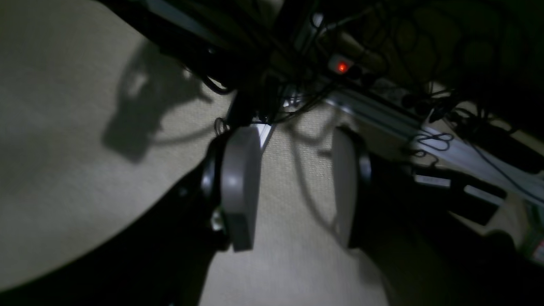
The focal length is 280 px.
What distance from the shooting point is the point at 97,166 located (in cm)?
29.1

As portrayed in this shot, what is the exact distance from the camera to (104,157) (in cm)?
28.9

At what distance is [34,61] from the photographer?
0.277 meters

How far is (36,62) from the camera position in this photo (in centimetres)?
27.6

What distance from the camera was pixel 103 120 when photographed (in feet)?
0.923
